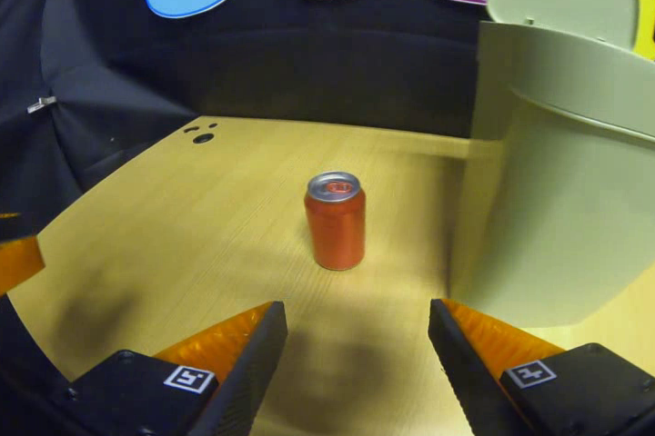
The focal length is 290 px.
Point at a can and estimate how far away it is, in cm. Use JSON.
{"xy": [336, 222], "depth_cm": 28.3}
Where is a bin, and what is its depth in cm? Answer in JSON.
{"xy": [580, 203], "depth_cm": 13.2}
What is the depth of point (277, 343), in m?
0.119
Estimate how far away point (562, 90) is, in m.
0.105
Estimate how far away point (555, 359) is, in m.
0.061
